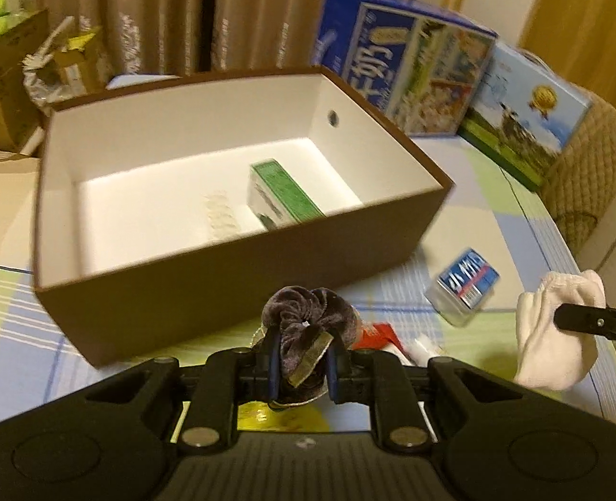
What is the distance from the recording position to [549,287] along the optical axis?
0.213m

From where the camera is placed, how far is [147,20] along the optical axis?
1214mm

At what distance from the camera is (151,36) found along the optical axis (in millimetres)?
1277

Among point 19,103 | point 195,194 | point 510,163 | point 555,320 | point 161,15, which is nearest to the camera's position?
point 555,320

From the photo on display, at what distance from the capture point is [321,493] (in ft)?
0.152

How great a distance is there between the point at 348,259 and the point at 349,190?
0.552 feet

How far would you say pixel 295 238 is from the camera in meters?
0.244

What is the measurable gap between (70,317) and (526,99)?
688 mm

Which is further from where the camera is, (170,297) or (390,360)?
(170,297)

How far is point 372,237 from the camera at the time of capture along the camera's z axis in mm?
302

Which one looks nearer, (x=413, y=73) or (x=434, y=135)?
(x=413, y=73)

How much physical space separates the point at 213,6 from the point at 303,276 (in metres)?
1.443

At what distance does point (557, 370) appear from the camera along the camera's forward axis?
190 mm

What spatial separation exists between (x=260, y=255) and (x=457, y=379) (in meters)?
0.175

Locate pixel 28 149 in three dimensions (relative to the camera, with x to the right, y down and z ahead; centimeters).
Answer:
(-89.3, -32.1, 84.2)

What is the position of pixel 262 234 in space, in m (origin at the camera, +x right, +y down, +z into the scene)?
(-0.029, -0.010, 0.223)

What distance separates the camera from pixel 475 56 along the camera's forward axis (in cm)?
47.6

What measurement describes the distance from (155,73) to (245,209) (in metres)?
1.429

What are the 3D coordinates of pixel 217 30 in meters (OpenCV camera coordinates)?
(-0.380, -0.926, 1.256)

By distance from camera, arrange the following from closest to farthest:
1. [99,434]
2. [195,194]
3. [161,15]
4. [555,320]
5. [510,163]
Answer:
1. [99,434]
2. [555,320]
3. [195,194]
4. [510,163]
5. [161,15]

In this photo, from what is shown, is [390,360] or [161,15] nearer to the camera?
[390,360]

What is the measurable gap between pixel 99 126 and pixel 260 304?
271 mm

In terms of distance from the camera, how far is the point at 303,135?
1.650 ft
